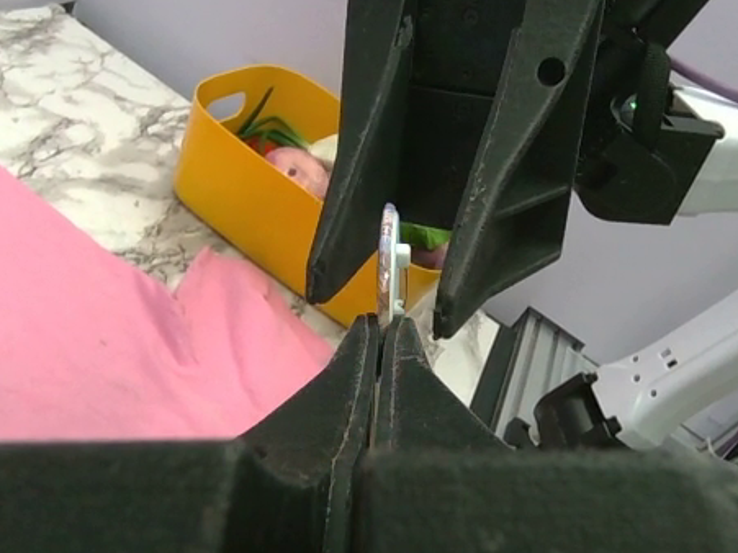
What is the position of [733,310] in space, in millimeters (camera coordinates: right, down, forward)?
(275, 25, 463)

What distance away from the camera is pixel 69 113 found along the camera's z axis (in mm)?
693

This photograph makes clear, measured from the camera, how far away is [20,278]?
51.7 cm

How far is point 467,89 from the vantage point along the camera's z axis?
21.1 cm

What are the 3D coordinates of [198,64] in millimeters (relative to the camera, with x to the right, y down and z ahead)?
(-225, -282, 855)

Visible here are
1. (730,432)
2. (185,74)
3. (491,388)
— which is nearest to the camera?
(491,388)

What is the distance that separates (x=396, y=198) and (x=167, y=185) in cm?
51.1

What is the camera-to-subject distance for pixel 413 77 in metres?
0.216

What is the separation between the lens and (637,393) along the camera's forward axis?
0.489m

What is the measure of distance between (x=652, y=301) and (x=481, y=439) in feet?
2.608

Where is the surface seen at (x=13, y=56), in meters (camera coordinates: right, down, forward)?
(-0.389, -0.242, 0.717)

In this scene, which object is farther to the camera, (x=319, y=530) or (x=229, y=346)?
(x=229, y=346)

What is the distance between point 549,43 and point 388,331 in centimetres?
10.1

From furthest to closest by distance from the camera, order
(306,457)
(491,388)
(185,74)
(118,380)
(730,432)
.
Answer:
(185,74), (730,432), (491,388), (118,380), (306,457)

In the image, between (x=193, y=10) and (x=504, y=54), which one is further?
(x=193, y=10)

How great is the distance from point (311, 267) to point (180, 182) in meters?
0.531

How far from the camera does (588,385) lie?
1.724 feet

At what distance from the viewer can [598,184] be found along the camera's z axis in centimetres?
31.5

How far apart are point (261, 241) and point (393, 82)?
1.507 feet

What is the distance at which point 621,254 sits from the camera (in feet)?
2.562

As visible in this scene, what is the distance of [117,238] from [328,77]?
341mm

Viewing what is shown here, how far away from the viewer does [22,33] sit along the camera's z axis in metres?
0.756

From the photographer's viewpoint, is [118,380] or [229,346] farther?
[229,346]
